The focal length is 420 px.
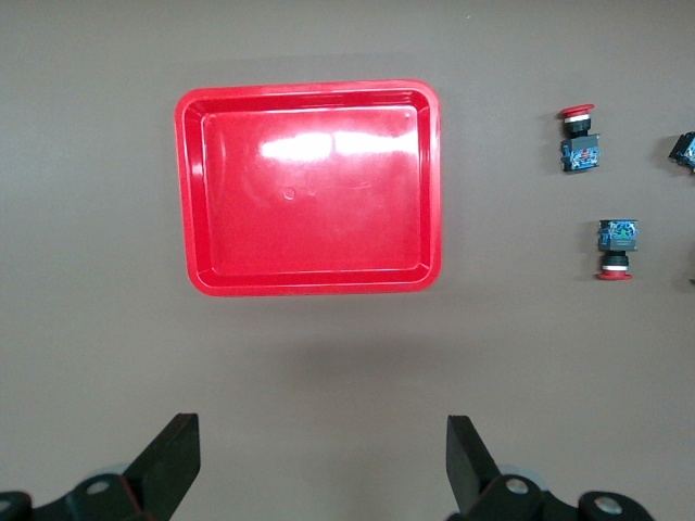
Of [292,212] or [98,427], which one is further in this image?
[98,427]

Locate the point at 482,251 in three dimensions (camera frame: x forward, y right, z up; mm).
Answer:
(567, 178, 19)

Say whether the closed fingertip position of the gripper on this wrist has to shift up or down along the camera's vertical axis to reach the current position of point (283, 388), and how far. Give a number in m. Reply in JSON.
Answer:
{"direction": "down", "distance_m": 0.114}

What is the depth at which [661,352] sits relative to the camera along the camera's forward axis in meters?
0.579

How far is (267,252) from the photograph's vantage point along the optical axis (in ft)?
1.885

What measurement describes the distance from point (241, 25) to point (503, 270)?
46.9 centimetres

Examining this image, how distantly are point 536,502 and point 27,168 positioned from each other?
0.700 m

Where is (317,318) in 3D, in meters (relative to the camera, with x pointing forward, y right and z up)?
(0.586, -0.046, -0.074)

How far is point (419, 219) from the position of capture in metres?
0.562

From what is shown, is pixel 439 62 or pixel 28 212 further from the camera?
pixel 28 212

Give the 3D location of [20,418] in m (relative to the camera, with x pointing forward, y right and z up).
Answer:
(0.623, -0.493, -0.229)

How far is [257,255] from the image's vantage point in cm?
57.6

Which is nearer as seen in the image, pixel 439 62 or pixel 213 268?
pixel 439 62

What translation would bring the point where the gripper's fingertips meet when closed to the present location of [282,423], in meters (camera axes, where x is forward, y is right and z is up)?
(0.447, -0.089, -0.169)

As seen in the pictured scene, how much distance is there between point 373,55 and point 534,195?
0.913 feet

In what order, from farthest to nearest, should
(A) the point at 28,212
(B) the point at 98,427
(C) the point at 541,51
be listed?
(B) the point at 98,427
(A) the point at 28,212
(C) the point at 541,51

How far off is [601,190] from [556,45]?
19.4cm

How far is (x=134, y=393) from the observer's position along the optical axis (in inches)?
24.07

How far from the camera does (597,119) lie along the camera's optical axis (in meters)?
0.538

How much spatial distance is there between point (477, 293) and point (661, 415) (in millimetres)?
320

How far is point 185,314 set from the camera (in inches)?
23.28

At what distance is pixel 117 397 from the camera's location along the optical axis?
2.011 ft

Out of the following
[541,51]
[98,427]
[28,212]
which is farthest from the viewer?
[98,427]

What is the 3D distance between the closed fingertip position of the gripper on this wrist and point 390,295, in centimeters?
42.0

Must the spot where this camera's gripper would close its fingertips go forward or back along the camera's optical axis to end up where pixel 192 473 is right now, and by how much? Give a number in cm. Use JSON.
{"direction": "back", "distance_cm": 2.1}

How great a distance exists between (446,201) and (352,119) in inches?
6.43

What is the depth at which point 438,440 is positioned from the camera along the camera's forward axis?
607 millimetres
